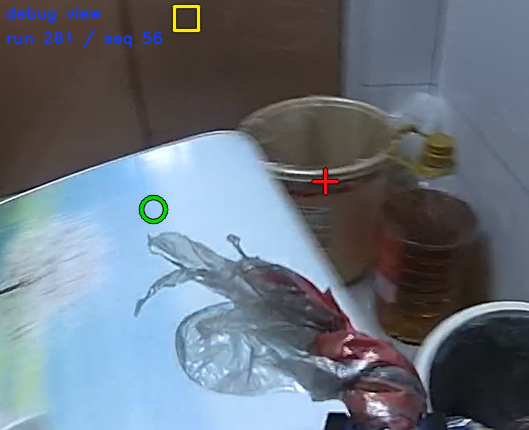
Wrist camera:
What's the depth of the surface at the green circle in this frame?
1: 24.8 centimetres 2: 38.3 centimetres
2
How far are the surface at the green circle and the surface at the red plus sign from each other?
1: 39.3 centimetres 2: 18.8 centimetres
1
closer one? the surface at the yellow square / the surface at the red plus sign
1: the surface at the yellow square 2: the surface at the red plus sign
2
